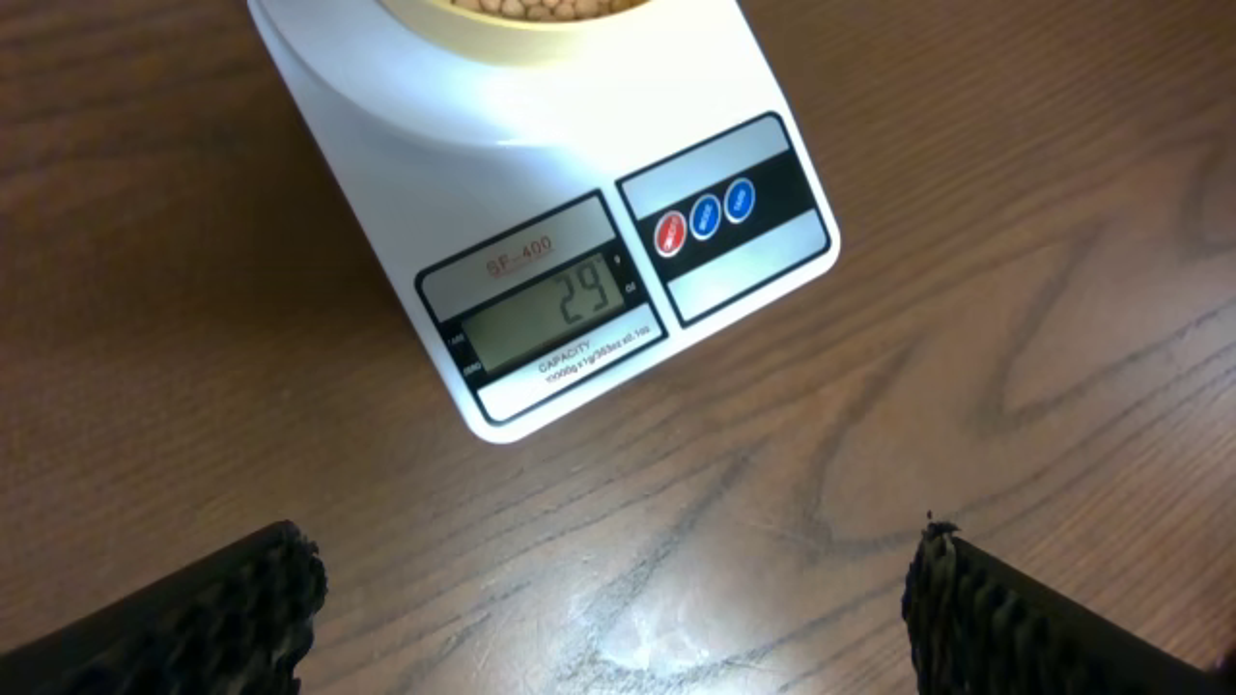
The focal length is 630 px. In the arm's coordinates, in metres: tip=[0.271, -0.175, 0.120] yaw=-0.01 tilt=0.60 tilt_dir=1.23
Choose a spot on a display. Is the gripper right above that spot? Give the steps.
Display: pixel (551, 309)
Going straight down, the gripper lands at: (539, 482)
Gap right in the image ~ 0.000 m
Gap up in the image ~ 0.058 m
Image right, in the arm's axes = (cos(yaw), sin(yaw)) = (cos(-0.01), sin(-0.01)) = (1.000, -0.010)
Image up, in the arm's axes = (-sin(yaw), cos(yaw)) = (0.010, 1.000)
Move = gap right * image right + gap up * image up = 0.000 * (1.000, -0.010) + 0.058 * (0.010, 1.000) = (0.001, 0.058) m
Target = tip + move = (0.271, -0.175) + (0.001, 0.058) = (0.272, -0.117) m
Distance to move = sqrt(0.001**2 + 0.058**2) = 0.058 m
Lined up (within 0.02 m)? 0.058 >= 0.02, so no
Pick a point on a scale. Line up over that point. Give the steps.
Scale: pixel (582, 186)
Going straight down, the gripper lands at: (539, 482)
Gap right in the image ~ 0.009 m
Gap up in the image ~ 0.099 m
Image right, in the arm's axes = (cos(yaw), sin(yaw)) = (cos(-0.01), sin(-0.01)) = (1.000, -0.010)
Image up, in the arm's axes = (-sin(yaw), cos(yaw)) = (0.010, 1.000)
Move = gap right * image right + gap up * image up = 0.009 * (1.000, -0.010) + 0.099 * (0.010, 1.000) = (0.010, 0.099) m
Target = tip + move = (0.271, -0.175) + (0.010, 0.099) = (0.281, -0.076) m
Distance to move = sqrt(0.010**2 + 0.099**2) = 0.100 m
Lined up to begin with (within 0.02 m)? 0.100 >= 0.02, so no
